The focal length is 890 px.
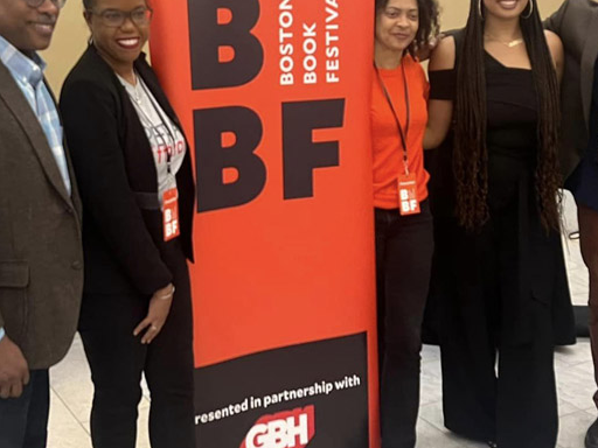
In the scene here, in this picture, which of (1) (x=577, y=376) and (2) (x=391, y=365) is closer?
(2) (x=391, y=365)

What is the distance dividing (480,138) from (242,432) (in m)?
1.09

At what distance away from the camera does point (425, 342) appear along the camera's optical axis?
11.2 ft

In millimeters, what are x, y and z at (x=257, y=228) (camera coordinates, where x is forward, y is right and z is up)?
(2493, -117, -12)

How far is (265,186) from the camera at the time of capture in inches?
98.0

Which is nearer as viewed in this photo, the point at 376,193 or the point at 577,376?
the point at 376,193

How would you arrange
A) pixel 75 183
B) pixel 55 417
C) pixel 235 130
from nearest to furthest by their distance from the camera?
pixel 75 183 → pixel 235 130 → pixel 55 417

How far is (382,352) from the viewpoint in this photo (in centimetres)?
281

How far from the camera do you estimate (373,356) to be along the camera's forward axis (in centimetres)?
280

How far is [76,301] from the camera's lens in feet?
6.04

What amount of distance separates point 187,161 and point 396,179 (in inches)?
26.1

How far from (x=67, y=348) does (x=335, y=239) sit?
998mm

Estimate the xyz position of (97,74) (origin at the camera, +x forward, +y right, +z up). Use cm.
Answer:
(194, -44, 33)

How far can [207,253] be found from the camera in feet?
7.93

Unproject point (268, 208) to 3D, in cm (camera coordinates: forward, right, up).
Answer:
(250, -9, 4)

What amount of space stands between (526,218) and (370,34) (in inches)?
27.8

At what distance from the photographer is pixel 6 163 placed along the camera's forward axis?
168 centimetres

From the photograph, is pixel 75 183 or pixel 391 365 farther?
pixel 391 365

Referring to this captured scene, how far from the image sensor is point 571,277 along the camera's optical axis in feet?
16.7

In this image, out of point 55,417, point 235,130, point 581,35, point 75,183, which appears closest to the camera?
point 75,183

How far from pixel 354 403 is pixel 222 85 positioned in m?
1.09

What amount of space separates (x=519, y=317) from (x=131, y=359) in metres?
1.24

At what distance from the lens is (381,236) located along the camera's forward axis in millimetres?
2680
